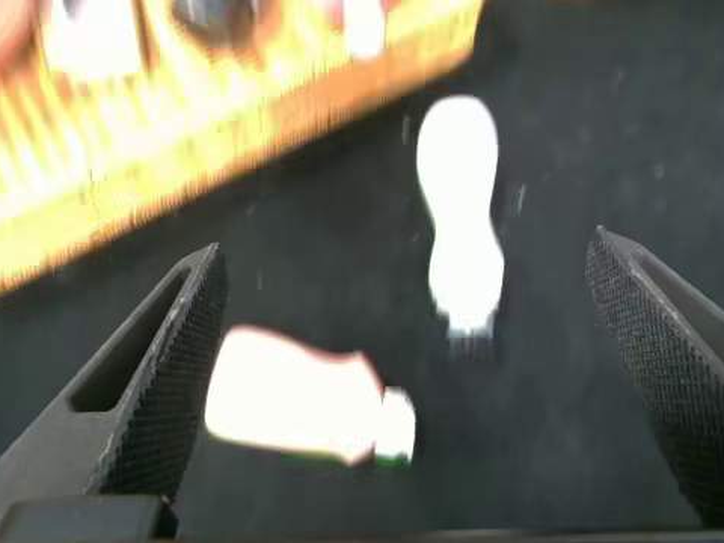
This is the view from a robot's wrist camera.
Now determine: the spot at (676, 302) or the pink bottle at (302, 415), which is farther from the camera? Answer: the pink bottle at (302, 415)
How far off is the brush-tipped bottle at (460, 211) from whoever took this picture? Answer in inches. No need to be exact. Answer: 12 inches
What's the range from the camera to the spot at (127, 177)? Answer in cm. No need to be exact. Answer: 27 centimetres
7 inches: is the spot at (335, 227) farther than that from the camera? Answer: yes
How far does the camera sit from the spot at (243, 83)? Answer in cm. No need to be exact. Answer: 33 centimetres
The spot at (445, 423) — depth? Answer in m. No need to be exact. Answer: 0.29 metres
